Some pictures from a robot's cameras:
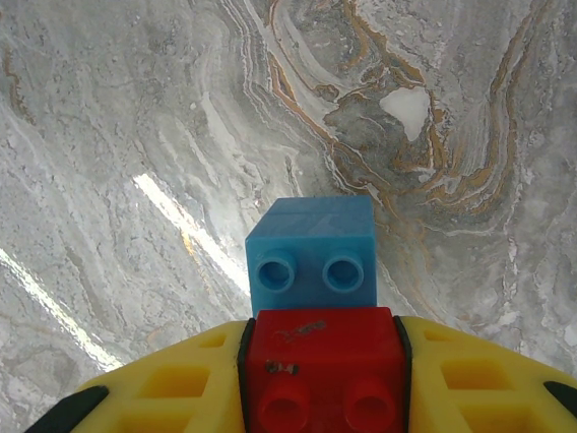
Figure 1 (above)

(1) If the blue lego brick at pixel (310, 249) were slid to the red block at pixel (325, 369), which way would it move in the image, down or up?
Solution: Down
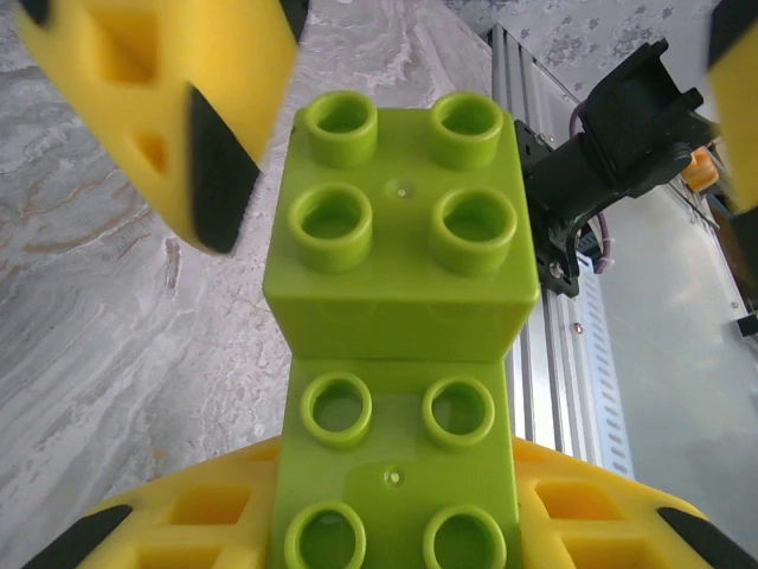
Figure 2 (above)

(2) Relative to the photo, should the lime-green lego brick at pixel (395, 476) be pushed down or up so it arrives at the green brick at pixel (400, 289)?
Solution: Up
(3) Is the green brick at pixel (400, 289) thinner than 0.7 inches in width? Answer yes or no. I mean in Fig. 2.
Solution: No
